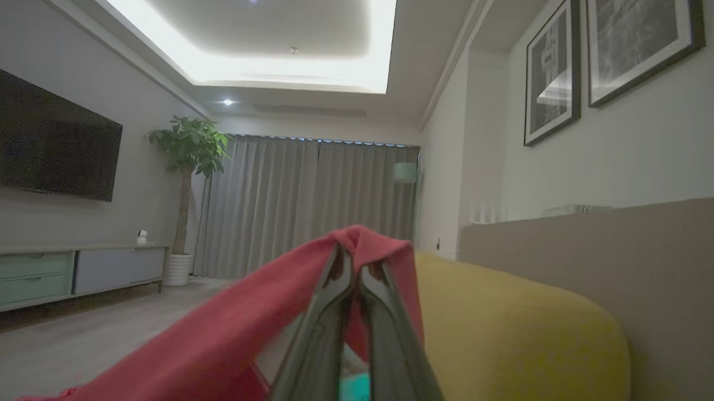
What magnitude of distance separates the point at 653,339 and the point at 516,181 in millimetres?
1330

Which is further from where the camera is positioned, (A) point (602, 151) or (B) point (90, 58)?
(B) point (90, 58)

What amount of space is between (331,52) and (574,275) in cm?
283.8

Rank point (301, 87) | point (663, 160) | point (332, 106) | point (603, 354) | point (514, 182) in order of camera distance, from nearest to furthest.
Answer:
point (603, 354) → point (663, 160) → point (514, 182) → point (301, 87) → point (332, 106)

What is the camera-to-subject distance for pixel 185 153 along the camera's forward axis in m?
3.234

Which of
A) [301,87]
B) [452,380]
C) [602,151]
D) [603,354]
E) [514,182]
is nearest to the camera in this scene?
[603,354]

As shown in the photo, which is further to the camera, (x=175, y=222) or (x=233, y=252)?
(x=233, y=252)

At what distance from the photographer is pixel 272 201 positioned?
399.5 centimetres

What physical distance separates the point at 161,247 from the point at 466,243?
2.850 metres

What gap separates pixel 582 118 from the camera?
122.2 cm

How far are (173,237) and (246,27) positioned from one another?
249.9 centimetres

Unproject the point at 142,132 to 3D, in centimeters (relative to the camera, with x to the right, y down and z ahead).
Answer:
(-222.4, -71.1, 293.1)

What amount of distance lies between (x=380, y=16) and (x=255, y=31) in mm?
1160

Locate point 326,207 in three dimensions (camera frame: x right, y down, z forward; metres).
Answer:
(-0.423, 0.100, 3.961)

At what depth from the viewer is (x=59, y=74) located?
82.27 inches

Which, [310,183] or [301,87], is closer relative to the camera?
[301,87]

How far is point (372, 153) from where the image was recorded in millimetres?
4071

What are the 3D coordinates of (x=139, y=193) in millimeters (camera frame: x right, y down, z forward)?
(-2267, -74, 2909)

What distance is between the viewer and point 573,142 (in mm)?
1266

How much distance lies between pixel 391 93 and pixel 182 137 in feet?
7.821

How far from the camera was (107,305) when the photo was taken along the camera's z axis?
223.6 cm

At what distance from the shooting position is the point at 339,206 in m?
3.959

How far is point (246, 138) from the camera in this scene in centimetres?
416.4
